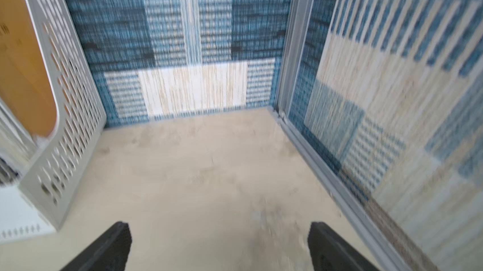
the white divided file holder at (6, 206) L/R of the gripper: Left.
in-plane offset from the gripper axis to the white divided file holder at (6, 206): Left 24.7 cm, then down 8.7 cm.
